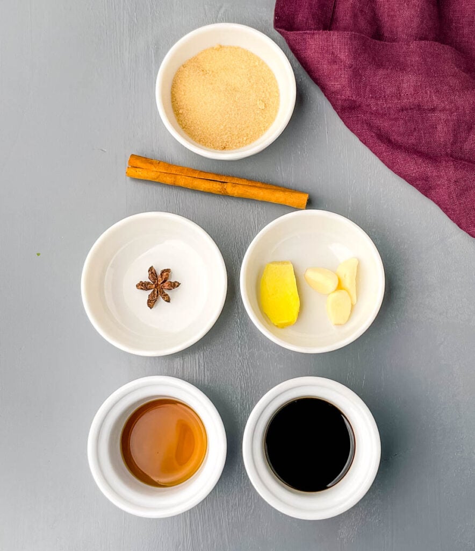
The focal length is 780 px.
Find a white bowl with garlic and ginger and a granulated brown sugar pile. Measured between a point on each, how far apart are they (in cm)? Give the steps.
White bowl with garlic and ginger: pixel (312, 281), depth ≈ 37.2 cm
Granulated brown sugar pile: pixel (224, 97), depth ≈ 37.4 cm
Offset across the image ≈ 9.7 cm
Depth offset = 37.4 - 37.2 = 0.2 cm
Straight-line distance = √(offset across the image² + depth offset²) = √(9.7² + 0.2²) = 9.7 cm
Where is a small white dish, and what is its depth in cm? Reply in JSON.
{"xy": [132, 268], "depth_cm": 38.1}
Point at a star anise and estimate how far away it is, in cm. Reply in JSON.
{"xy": [157, 285], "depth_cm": 37.5}
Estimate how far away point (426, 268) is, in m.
0.385
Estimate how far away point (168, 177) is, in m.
0.378
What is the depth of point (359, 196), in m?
0.386
